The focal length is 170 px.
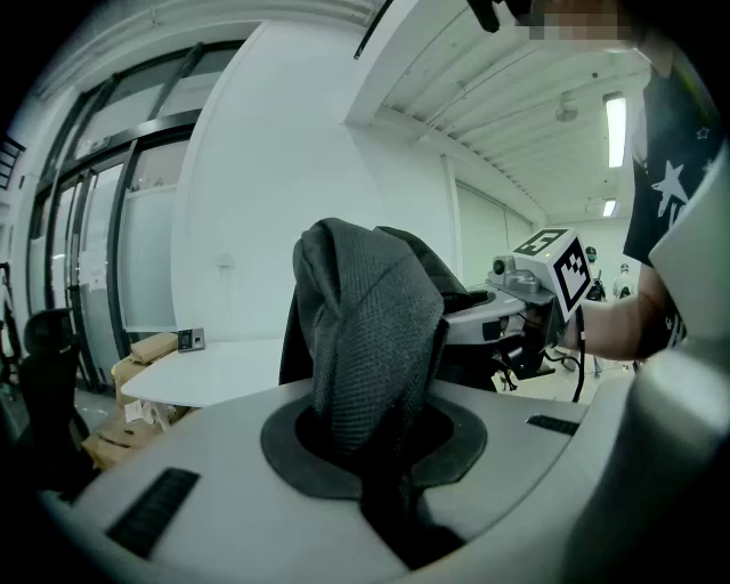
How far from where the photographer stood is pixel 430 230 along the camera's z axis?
57.71 inches

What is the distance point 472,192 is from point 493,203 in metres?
0.584

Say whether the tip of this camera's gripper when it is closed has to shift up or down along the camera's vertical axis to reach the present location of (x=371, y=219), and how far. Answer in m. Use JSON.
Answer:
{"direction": "up", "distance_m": 0.593}

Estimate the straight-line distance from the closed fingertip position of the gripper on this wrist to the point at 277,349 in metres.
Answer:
0.880

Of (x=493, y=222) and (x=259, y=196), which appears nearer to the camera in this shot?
(x=259, y=196)

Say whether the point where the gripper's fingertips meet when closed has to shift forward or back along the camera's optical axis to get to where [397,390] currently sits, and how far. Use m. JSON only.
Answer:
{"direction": "back", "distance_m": 0.043}

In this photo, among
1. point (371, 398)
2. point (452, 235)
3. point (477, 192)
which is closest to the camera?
point (371, 398)

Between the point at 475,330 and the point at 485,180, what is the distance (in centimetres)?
273.7

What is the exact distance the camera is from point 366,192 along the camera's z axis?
1.201 m

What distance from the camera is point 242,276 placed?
0.927 meters

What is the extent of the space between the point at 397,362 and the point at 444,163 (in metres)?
2.173

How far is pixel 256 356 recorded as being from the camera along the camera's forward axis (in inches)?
27.66

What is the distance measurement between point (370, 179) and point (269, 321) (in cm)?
125.9

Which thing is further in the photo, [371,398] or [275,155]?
[275,155]

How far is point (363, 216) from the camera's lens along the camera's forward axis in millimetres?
1205

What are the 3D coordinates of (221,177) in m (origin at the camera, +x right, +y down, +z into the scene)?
(-0.945, -0.749, 0.802)

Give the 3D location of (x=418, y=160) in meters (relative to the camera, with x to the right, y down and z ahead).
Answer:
(0.493, -1.256, 1.373)

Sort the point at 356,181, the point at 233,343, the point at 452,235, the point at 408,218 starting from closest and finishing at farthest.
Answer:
the point at 233,343, the point at 356,181, the point at 408,218, the point at 452,235

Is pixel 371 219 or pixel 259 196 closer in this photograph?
pixel 259 196

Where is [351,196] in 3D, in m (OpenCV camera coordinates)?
(-0.106, -0.692, 1.159)

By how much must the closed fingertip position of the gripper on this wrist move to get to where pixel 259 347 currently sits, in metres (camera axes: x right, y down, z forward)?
(-0.588, 0.251, 0.713)

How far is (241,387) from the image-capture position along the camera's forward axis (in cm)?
45.6

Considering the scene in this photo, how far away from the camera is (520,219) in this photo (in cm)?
263.2

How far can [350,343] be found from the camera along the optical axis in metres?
0.073

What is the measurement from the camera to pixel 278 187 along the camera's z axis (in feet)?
3.157

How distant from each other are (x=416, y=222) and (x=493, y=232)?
5.478 feet

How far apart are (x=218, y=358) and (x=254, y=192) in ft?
3.272
